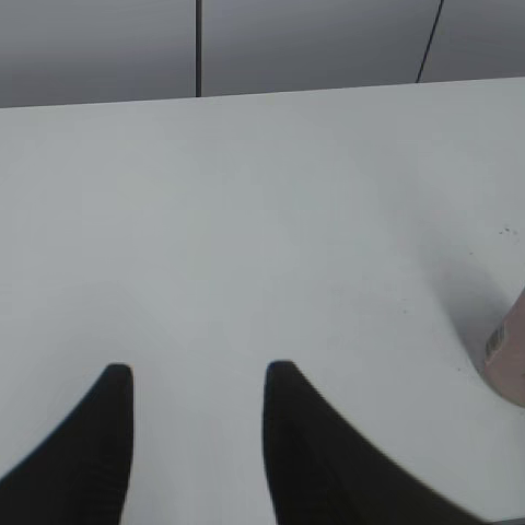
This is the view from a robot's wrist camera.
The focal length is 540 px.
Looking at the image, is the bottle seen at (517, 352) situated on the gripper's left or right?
right
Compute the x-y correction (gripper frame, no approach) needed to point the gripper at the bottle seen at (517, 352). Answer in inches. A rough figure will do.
9 inches to the right / 5 inches down
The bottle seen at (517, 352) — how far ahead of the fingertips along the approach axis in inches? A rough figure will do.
approx. 9 inches
